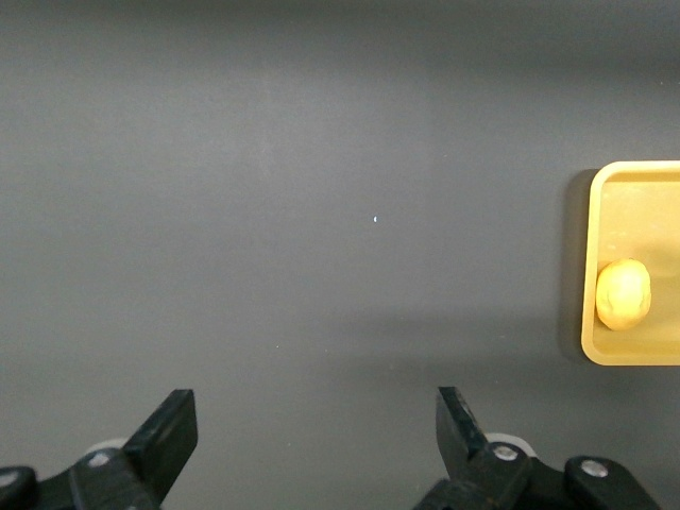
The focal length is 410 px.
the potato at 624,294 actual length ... 9.0 cm
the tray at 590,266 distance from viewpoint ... 53.2 cm
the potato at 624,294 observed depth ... 50.8 cm
